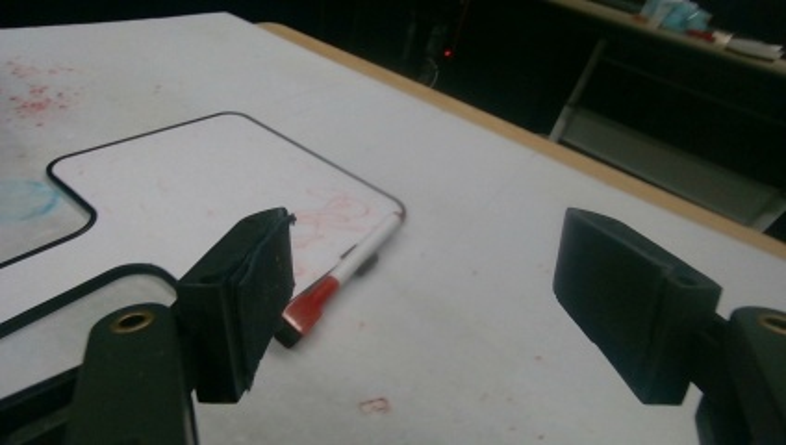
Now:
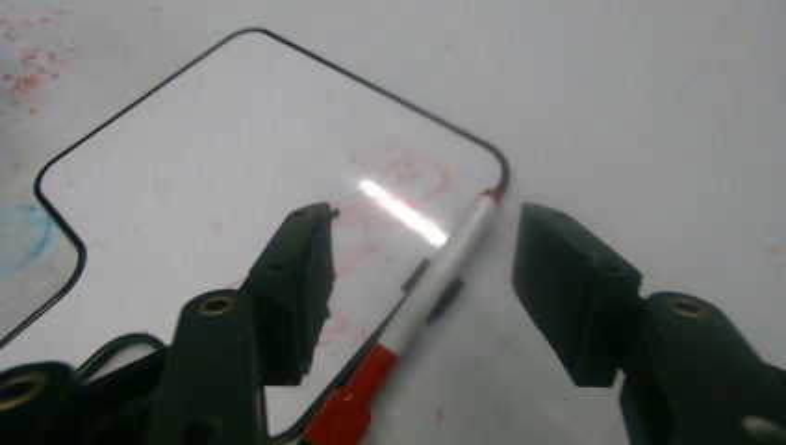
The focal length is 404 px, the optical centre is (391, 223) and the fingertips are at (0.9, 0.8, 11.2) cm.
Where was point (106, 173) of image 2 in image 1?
[115, 170]
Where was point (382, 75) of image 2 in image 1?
[329, 154]
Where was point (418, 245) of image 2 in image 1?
[350, 238]
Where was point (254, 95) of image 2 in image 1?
[238, 149]
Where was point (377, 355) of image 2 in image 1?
[329, 280]
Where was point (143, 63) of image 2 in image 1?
[145, 115]
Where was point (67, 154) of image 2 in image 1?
[77, 155]
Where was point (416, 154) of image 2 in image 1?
[349, 196]
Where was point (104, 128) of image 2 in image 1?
[111, 146]
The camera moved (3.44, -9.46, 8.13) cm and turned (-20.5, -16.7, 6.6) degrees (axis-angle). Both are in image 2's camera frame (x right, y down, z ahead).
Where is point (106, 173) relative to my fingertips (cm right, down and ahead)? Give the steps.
Match in image 1: (115, 170)
Lens distortion: small
With the camera's turn undone = (115, 170) rotated by (20.5, 16.7, -6.6) degrees = (234, 54)
Disparity in x = 234 − 106 = 128 px
Pixels from centre = 234 − 391 = -157 px
Depth = (focal length × move right − pixels from centre × move ahead) ÷ disparity = (404 × 3.44 − (-157) × 8.13) ÷ 128 = (1389.76 − (-1276.41)) ÷ 128 = 2666.17 ÷ 128 = 20.8 cm
Right of the camera ≈ -14.8 cm
Down from the camera ≈ -2.6 cm
Offset = (right, down, depth) − fingertips = (-14.8, -2.6, 20.8) − (0.9, 0.8, 11.2) = (-15.7, -3.4, 9.6) cm
Is that point where the fingertips would close? no
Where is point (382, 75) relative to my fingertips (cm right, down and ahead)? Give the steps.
Match in image 1: (329, 154)
Lens distortion: small
With the camera's turn undone = (329, 154) rotated by (20.5, 16.7, -6.6) degrees = (431, -10)
Disparity in y = -10 − 75 = -85 px
Pixels from centre = -10 − 223 = -233 px
Depth = (focal length × move down − pixels from centre × move ahead) ÷ disparity = (404 × (-9.46) − (-233) × 8.13) ÷ (-85) = (-3821.84 − (-1894.29)) ÷ (-85) = -1927.55 ÷ (-85) = 22.7 cm
Right of the camera = (x − centre x) × depth ÷ focal length = (382 − 391) × 22.7 ÷ 404 = -0.5 cm
Down from the camera = (y − centre y) × depth ÷ focal length = (75 − 223) × 22.7 ÷ 404 = -8.3 cm
Offset = (right, down, depth) − fingertips = (-0.5, -8.3, 22.7) − (0.9, 0.8, 11.2) = (-1.4, -9.1, 11.5) cm
Is that point where the fingertips would close? no
